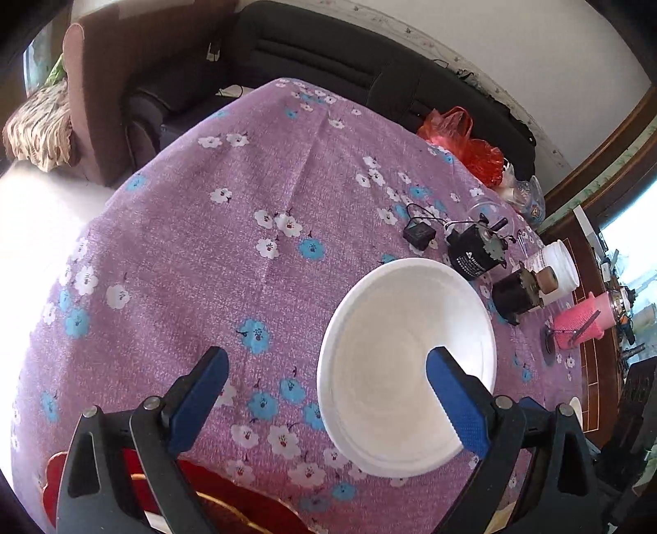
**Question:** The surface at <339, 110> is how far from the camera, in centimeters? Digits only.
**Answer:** 36

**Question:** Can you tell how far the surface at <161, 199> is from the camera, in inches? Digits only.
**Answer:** 7

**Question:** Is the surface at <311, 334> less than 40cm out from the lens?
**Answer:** yes

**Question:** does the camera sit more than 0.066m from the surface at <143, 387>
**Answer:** yes

